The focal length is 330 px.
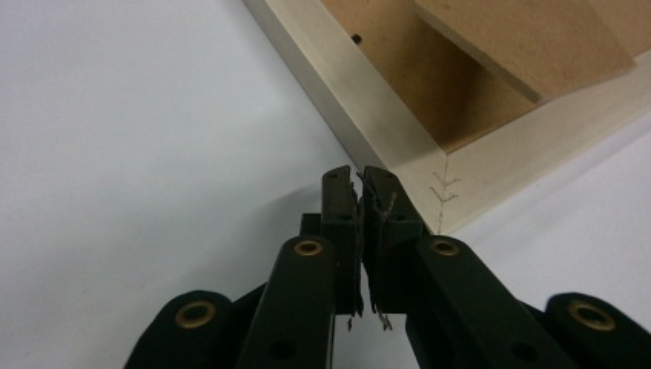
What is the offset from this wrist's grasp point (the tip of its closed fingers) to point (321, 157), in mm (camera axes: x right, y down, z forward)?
(-12, -18, 35)

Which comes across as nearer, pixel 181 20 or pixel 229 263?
pixel 229 263

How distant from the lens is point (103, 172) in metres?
0.131

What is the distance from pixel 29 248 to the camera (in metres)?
0.116

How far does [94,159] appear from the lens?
13.3 centimetres

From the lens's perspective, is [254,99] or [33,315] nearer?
[33,315]

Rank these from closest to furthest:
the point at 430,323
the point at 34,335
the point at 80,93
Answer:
1. the point at 430,323
2. the point at 34,335
3. the point at 80,93

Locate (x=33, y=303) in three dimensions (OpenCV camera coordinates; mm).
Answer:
(-96, 40, 109)

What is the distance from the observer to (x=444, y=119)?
160 mm

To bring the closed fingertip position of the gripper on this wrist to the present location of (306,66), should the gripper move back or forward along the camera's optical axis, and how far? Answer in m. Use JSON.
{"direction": "forward", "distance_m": 0.038}

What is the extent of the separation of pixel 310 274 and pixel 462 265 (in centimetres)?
2.9

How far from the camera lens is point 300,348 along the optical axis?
0.151 feet

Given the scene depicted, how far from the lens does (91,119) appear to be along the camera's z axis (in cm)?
14.1

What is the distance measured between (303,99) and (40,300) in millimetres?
126

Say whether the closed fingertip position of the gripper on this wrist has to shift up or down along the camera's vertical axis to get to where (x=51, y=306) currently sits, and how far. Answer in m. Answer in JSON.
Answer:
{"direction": "down", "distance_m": 0.034}

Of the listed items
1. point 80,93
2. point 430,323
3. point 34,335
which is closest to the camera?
point 430,323

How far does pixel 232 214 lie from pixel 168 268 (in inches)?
1.16

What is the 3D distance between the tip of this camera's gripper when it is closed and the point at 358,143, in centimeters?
3.8

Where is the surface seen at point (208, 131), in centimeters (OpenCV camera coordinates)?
(-5.0, -2.3, 14.5)

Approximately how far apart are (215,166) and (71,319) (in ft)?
0.232

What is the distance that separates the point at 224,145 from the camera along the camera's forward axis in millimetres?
143

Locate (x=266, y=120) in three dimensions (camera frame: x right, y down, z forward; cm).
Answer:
(-2.6, -2.9, 15.1)

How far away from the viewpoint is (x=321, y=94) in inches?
5.88

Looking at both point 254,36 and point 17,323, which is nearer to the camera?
point 17,323

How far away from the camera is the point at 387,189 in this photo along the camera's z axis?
0.299 ft

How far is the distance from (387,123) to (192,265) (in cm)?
9.5

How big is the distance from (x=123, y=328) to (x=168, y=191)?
0.050m
